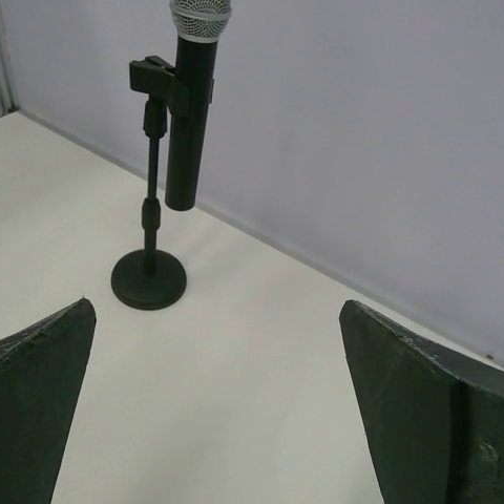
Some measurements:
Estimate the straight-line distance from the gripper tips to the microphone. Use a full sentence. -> Measured from the fingertips, the microphone is 27.4 cm away.
